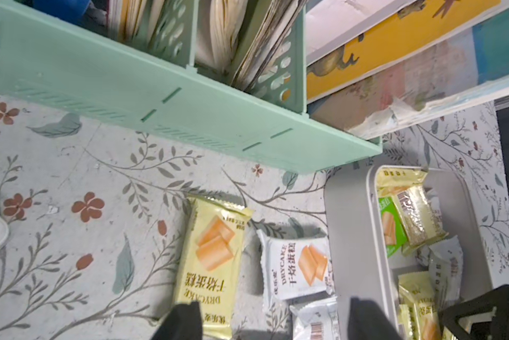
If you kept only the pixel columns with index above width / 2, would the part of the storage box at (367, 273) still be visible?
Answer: yes
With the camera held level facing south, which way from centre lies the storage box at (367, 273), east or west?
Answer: west
